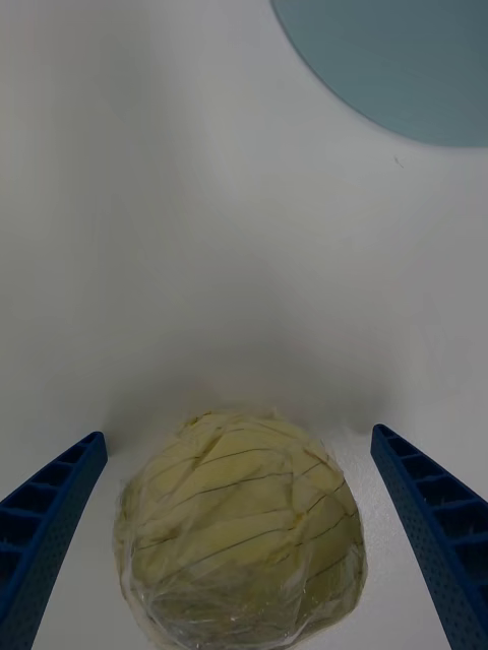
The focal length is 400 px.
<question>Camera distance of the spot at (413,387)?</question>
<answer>approximately 14.8 centimeters</answer>
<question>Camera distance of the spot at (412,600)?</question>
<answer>approximately 15.1 centimeters</answer>
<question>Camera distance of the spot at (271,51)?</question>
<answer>approximately 14.5 centimeters</answer>
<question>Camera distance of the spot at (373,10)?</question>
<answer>approximately 14.3 centimeters</answer>
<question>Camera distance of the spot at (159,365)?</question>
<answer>approximately 14.5 centimeters</answer>
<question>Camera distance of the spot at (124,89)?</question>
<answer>approximately 14.4 centimeters</answer>
